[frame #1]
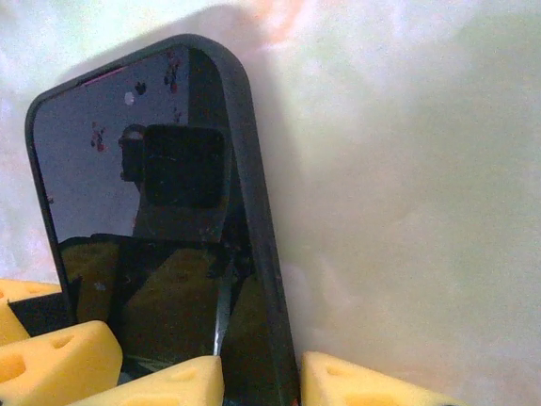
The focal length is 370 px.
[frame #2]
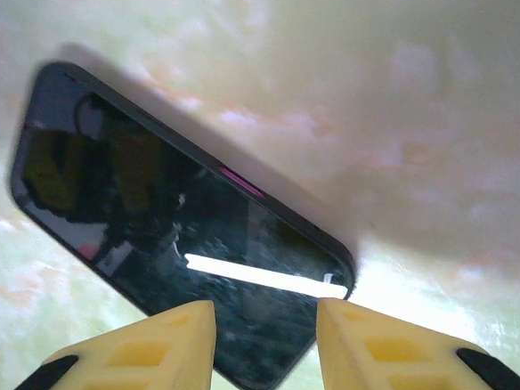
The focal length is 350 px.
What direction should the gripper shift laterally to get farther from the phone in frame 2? right
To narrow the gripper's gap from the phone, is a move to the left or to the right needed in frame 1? left
